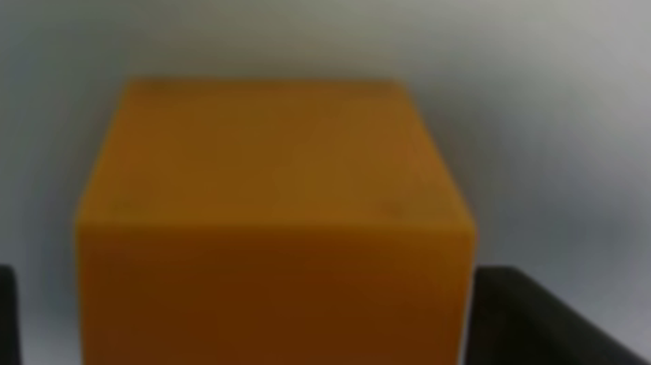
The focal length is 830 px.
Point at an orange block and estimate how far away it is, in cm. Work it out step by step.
Location: (272, 238)
Opposite edges: (77, 248), (472, 248)
Size in pixels = 472 - 77 = 395 px
Actual size ~ 4.3 cm
Depth = focal length * actual size / size in pixels = 830 * 4.3 / 395 = 9.0 cm
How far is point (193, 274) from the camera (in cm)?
9.1
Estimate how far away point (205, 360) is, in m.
0.095
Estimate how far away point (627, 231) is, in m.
0.132
